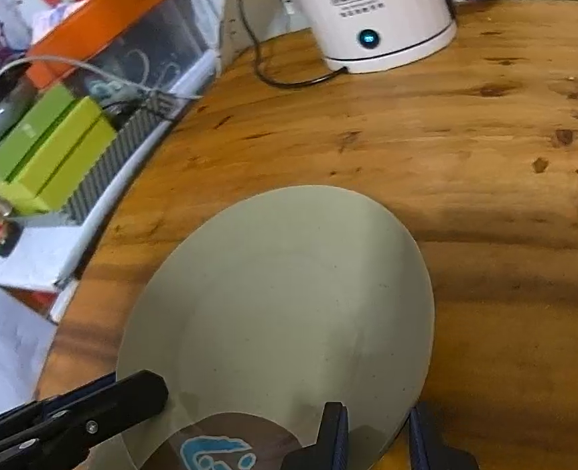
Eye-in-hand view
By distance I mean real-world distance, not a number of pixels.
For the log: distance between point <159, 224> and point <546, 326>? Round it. It's about 32 cm.
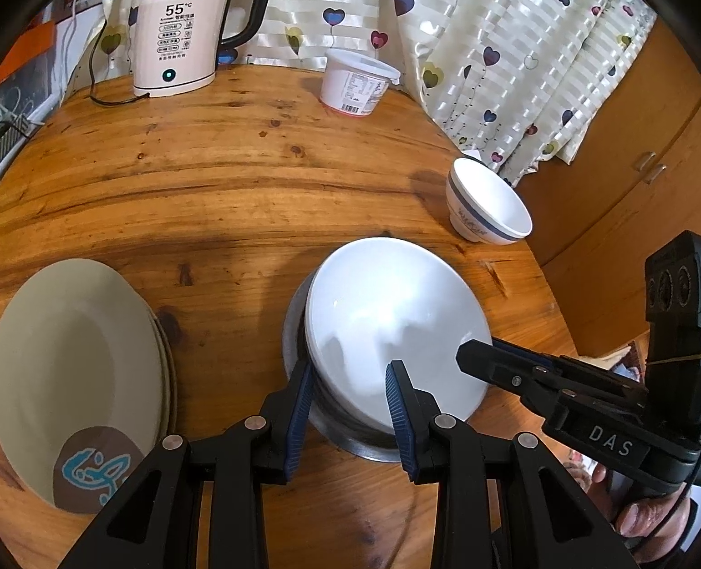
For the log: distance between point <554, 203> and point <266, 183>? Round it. It's about 99 cm.
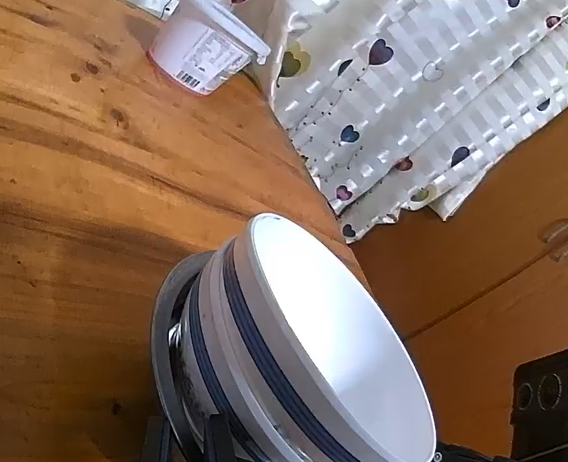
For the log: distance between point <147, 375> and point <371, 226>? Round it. It's about 99 cm.
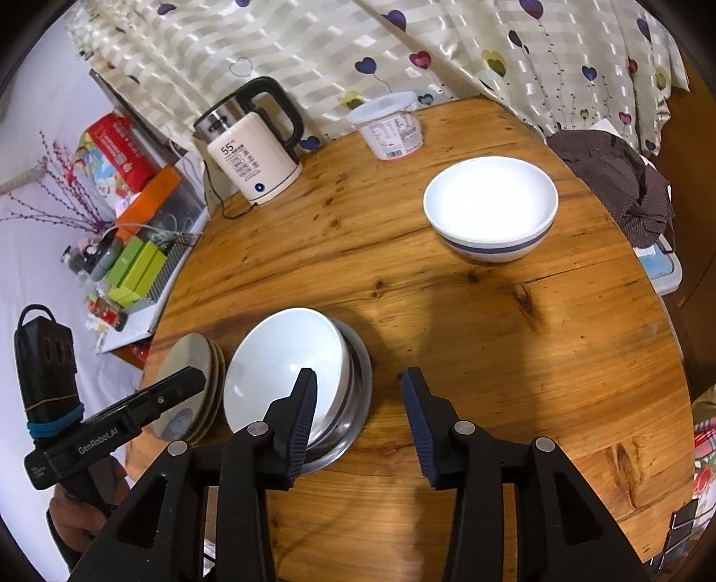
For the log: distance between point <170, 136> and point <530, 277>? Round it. It's about 77 cm.
